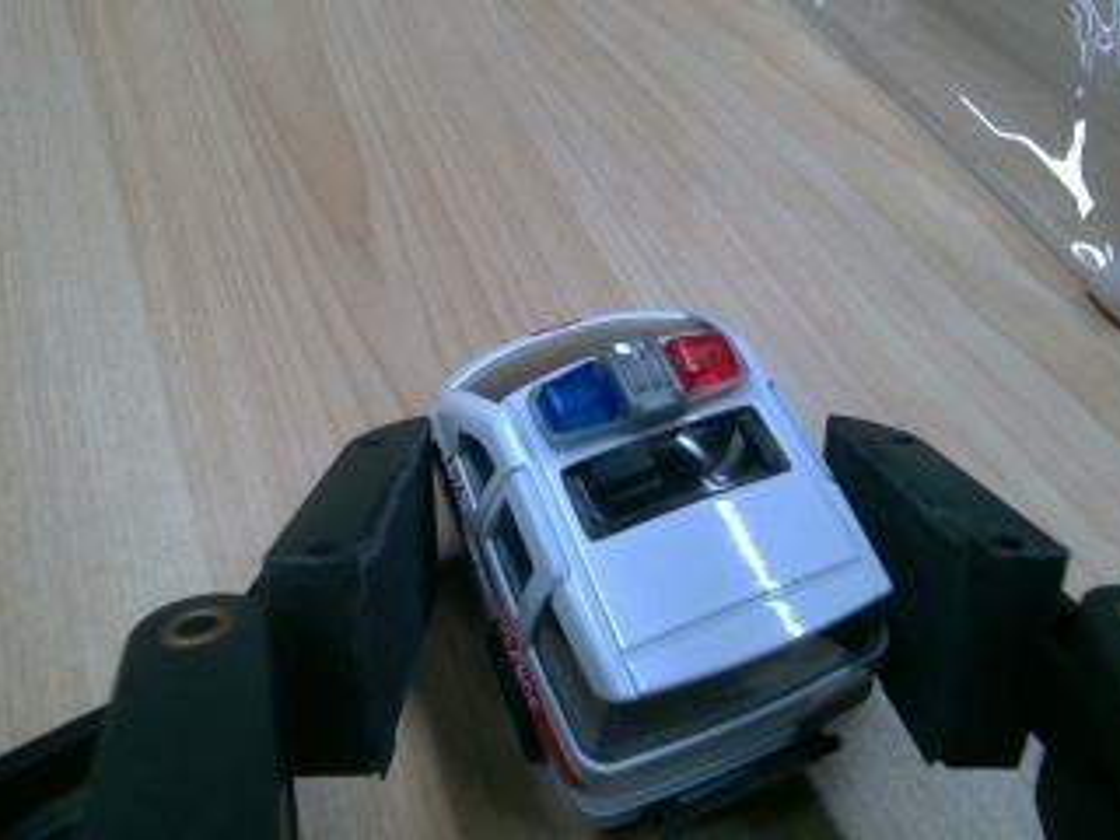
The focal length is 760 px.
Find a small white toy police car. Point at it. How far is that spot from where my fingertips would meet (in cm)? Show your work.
Where the fingertips would meet: pixel (626, 464), depth: about 11.2 cm
Small white toy police car: pixel (677, 568), depth: about 6.9 cm
Ahead = object depth - fingertip depth = 6.9 - 11.2 = -4.3 cm
Right of the fingertips: about 0.1 cm
Down from the fingertips: about 0.7 cm
Total distance = sqrt(ahead^2 + right^2 + down^2) = sqrt((-4.3)^2 + 0.1^2 + 0.7^2) = 4.4 cm
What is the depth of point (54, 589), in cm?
11.1
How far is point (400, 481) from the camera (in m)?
0.08
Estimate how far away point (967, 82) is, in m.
0.16
